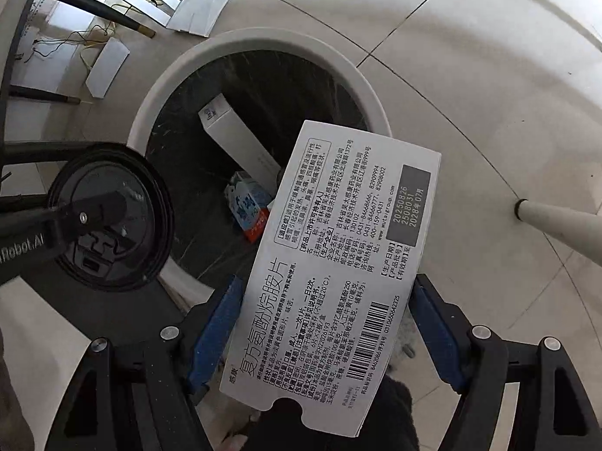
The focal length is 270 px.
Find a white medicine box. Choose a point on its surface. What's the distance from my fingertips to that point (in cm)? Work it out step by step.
Where the fingertips would meet: at (325, 282), depth ≈ 12.9 cm
White medicine box: at (339, 260), depth ≈ 10.7 cm
Ahead = object depth - fingertip depth = 10.7 - 12.9 = -2.2 cm
Right of the fingertips ≈ 0.5 cm
Down from the fingertips ≈ -1.5 cm
Straight-line distance = sqrt(ahead^2 + right^2 + down^2) = sqrt((-2.2)^2 + 0.5^2 + (-1.5)^2) = 2.7 cm
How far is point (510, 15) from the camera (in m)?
0.323
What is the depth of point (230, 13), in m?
0.417
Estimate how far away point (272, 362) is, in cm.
10.4
